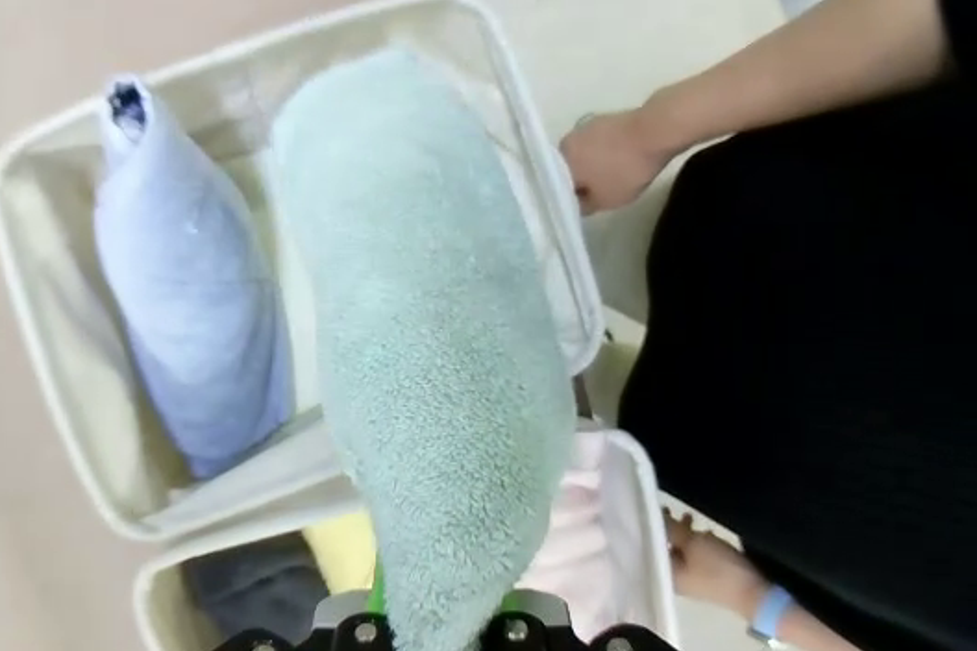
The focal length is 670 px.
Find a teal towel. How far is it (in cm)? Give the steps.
Location: (443, 372)
Edge pixels: (333, 433), (567, 376)
Apparent size = sqrt((567 - 333)^2 + (433 - 376)^2) = 241 px
Actual size ≈ 4.8 cm
Distance = focal length * actual size / apparent size = 670 * 4.8 / 241 = 13.3 cm
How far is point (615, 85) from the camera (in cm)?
133.8
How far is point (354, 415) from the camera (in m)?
0.122
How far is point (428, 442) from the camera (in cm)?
11.6
